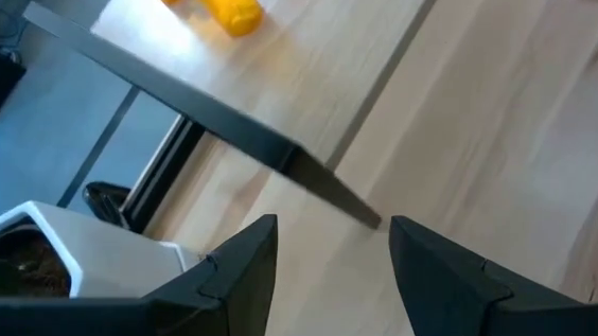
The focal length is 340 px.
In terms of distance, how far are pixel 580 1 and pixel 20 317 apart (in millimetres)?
363

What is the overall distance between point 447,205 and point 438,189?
1.4cm

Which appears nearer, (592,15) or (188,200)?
(592,15)

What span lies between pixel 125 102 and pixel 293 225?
1754 millimetres

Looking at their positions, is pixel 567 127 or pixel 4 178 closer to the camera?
pixel 567 127

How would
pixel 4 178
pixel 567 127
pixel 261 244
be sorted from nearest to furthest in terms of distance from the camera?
pixel 261 244
pixel 567 127
pixel 4 178

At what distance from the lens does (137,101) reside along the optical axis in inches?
68.49

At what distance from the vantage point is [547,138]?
0.24 metres

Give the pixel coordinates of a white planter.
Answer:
[64,257]

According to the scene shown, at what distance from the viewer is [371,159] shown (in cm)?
29.3

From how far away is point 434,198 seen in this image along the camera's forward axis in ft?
0.87

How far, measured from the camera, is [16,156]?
79.37 inches

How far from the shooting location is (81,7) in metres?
2.01

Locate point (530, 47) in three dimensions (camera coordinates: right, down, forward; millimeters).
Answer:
(183, -96, 265)

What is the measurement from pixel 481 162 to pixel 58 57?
2.53m

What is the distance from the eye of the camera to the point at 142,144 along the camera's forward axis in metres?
1.63

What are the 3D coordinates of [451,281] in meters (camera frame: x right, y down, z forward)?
(0.032, 0.024, 0.070)

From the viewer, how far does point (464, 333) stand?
0.217 feet
